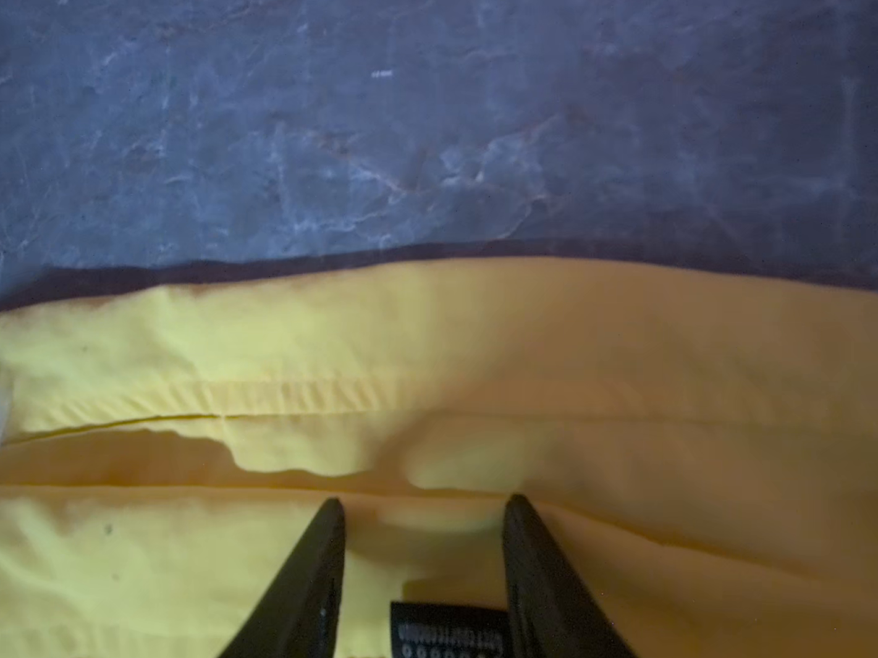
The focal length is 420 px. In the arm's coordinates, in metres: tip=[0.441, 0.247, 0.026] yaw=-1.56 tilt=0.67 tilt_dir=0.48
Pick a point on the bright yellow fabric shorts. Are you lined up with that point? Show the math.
Bright yellow fabric shorts: at (757, 445)
Spot straight below the gripper: (416, 524)
Offset right in the image ≈ 0.070 m
Offset up in the image ≈ 0.019 m
Image right, in the arm's axes = (cos(yaw), sin(yaw)) = (cos(-1.56), sin(-1.56)) = (0.011, -1.000)
Image up, in the arm's axes = (-sin(yaw), cos(yaw)) = (1.000, 0.011)
Move = offset right · image right + offset up · image up = 0.070 · (0.011, -1.000) + 0.019 · (1.000, 0.011) = (0.020, -0.070) m
Goal = tip + move = (0.441, 0.247) + (0.020, -0.070) = (0.461, 0.177) m
Length of the move = √(0.020² + (-0.070)²) = 0.073 m
Lined up (within 0.02 m)? 0.073 ≥ 0.02, so no
